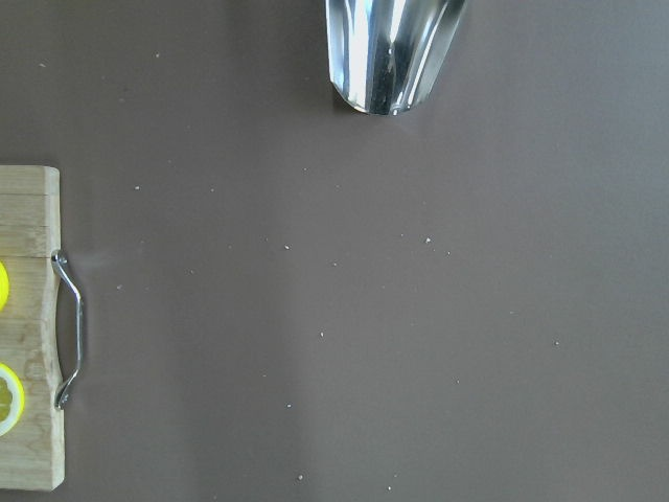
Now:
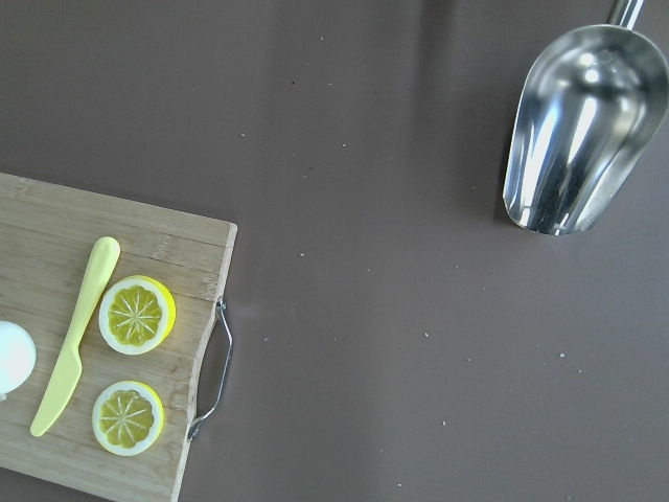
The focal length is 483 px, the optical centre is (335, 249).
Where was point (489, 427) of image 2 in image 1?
[368, 327]
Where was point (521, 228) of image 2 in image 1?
[363, 113]
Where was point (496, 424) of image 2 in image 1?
[374, 323]
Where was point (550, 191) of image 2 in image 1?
[383, 69]
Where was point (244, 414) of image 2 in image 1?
[113, 369]
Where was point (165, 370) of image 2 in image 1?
[13, 341]
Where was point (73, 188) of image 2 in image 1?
out of view
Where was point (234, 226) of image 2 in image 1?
[52, 170]
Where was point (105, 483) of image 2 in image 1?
out of view
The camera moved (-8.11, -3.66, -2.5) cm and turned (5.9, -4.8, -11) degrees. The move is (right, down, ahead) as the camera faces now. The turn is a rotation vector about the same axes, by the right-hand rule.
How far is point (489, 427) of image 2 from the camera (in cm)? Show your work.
In image 1: (368, 327)
Lens distortion: small
With the camera's turn undone = (368, 327) rotated by (-5.9, 4.8, 11) degrees = (389, 389)
Shift in x = 389 - 489 = -100 px
Pixels from centre = 389 - 335 = 54 px
Depth = (focal length * move right - pixels from centre * move ahead) / shift = (483 * (-8.11) - 54 * (-2.5)) / (-100) = (-3917.13 - (-135)) / (-100) = -3782.13 / (-100) = 37.8 cm
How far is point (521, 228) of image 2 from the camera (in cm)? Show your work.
In image 1: (363, 113)
Lens distortion: small
With the camera's turn undone = (363, 113) rotated by (-5.9, 4.8, 11) degrees = (423, 175)
Shift in x = 423 - 521 = -98 px
Pixels from centre = 423 - 335 = 88 px
Depth = (focal length * move right - pixels from centre * move ahead) / shift = (483 * (-8.11) - 88 * (-2.5)) / (-98) = (-3917.13 - (-220)) / (-98) = -3697.13 / (-98) = 37.7 cm
